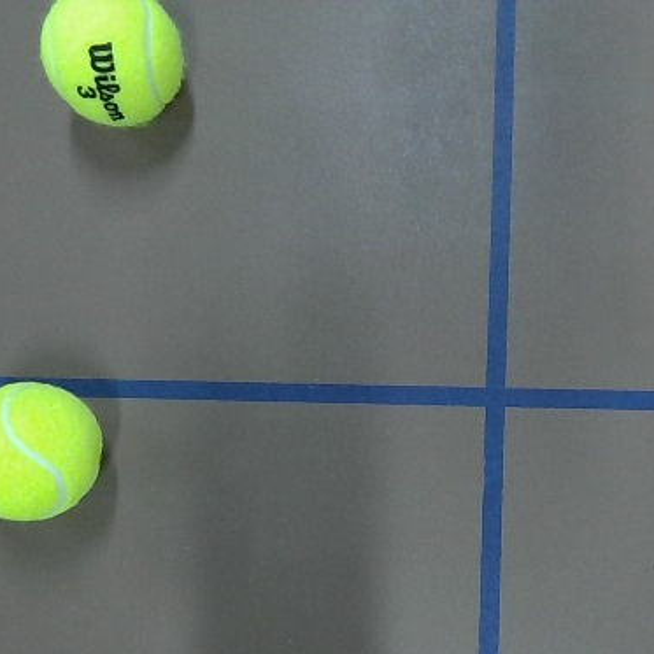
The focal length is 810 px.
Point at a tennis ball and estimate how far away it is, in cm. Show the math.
Pixel: (25, 454)
Endpoints: (26, 383), (26, 519)
Apparent size = 519 - 383 = 136 px
Actual size: about 6.5 cm
Distance from the camera = focal length * actual size / apparent size = 810 * 6.5 / 136 = 38.7 cm
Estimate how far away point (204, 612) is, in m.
0.419
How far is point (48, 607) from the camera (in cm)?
42.5
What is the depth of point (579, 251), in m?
0.422
